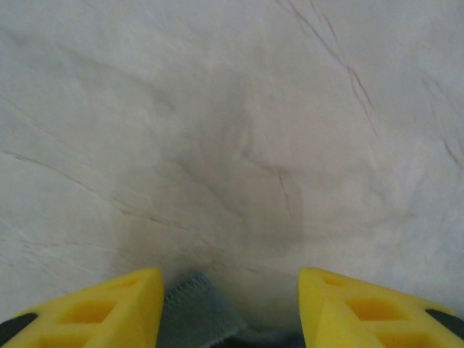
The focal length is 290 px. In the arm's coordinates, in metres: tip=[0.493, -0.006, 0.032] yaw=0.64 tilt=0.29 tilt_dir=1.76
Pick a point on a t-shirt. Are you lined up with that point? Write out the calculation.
T-shirt: at (194, 308)
Spot straight below the gripper: (231, 262)
Error right in the image ≈ -0.014 m
Error up in the image ≈ -0.015 m
Image right, in the arm's axes = (cos(yaw), sin(yaw)) = (cos(0.64), sin(0.64)) = (0.802, 0.597)
Image up, in the arm's axes = (-sin(yaw), cos(yaw)) = (-0.597, 0.802)
Move = error right × image right + error up × image up = -0.014 × (0.802, 0.597) + (-0.015) × (-0.597, 0.802) = (-0.002, -0.020) m
Goal = tip + move = (0.493, -0.006) + (-0.002, -0.020) = (0.491, -0.026) m
Distance to move = √((-0.002)² + (-0.020)²) = 0.02010 m
Lined up (within 0.02 m)? 0.02010 ≥ 0.02, so no
